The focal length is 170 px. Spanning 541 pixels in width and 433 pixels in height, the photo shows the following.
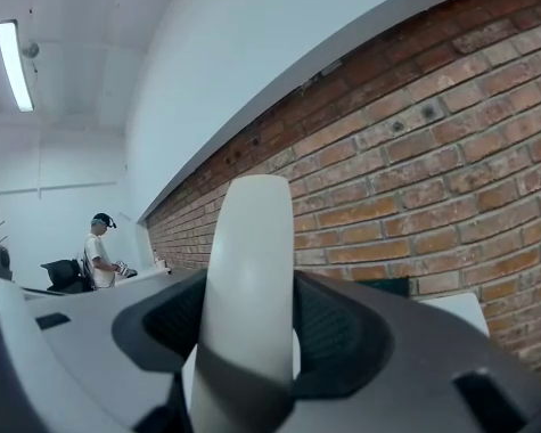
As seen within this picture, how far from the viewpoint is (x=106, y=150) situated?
2003 millimetres

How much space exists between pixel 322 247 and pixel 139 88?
8.010ft

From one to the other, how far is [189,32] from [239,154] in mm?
808

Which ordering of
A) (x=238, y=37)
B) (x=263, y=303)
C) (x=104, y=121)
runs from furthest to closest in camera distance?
(x=104, y=121) > (x=238, y=37) > (x=263, y=303)

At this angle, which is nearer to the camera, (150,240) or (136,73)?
(136,73)

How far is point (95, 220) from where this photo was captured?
1.828 m

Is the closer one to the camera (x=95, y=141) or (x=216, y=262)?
(x=216, y=262)

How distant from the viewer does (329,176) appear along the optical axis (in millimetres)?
493

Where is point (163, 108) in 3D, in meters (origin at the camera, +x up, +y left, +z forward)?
(0.711, 0.716, 0.877)

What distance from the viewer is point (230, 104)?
1.603ft

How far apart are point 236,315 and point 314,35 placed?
0.519 meters

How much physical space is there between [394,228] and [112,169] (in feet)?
11.305

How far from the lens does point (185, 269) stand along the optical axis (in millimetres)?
1424

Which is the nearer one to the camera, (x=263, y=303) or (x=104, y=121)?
(x=263, y=303)

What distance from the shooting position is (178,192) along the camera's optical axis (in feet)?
4.007

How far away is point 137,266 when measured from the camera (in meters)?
2.214

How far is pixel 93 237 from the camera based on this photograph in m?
1.780

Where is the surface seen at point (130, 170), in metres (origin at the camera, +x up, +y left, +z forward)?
(0.622, 2.068, 1.993)

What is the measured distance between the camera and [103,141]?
6.407 ft

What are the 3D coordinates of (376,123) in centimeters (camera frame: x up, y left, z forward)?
(22.9, -28.3, 37.7)

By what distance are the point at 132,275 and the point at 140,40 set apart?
2.713m

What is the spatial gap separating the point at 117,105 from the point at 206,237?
2.641m

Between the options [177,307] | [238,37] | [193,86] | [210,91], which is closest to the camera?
[177,307]
